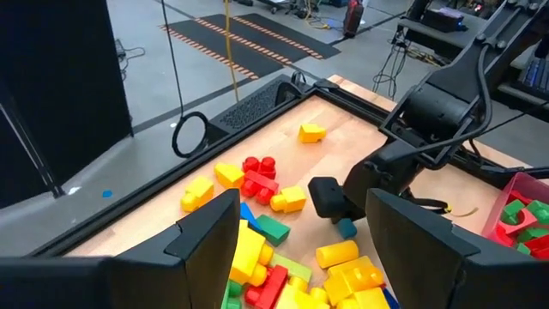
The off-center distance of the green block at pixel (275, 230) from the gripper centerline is 1.3 centimetres to the left.
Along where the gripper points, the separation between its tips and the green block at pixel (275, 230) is 27.9 centimetres.
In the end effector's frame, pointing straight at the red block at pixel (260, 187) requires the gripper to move down.
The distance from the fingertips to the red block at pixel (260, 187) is 38.6 centimetres.
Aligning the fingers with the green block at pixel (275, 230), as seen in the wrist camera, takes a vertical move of 20.4 centimetres down.
